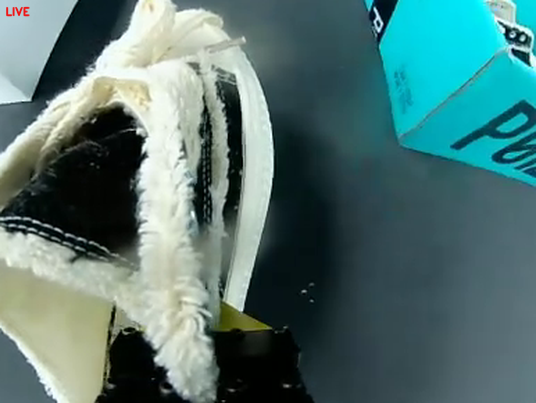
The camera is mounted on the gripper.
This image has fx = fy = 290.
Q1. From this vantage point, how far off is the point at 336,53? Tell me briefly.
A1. 0.275 m, roughly.

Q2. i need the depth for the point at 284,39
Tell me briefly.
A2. Around 0.271 m.

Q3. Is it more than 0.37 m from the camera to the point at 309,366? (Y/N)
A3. N

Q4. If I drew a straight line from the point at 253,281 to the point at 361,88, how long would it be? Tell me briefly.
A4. About 0.209 m apart.

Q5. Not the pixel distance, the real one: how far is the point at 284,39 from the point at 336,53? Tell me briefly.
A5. 0.057 m or so.

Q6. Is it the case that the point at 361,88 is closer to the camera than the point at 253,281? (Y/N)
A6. N

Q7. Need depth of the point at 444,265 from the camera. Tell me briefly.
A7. Somewhere near 0.242 m.

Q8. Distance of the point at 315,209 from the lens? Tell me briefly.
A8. Roughly 0.237 m from the viewpoint.

